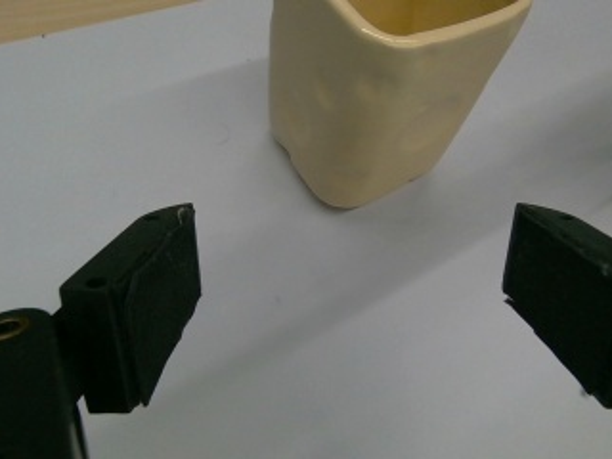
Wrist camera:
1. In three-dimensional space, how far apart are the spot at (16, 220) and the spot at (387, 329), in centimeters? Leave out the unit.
19.0
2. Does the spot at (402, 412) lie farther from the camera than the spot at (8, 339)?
yes
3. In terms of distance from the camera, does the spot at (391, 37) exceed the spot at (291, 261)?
no
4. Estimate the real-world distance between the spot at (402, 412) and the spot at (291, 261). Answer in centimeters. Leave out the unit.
8.8
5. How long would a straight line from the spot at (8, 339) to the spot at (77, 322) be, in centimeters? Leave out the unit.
0.9
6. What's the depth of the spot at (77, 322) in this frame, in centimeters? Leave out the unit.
7.0
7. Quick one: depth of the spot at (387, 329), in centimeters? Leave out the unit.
20.2
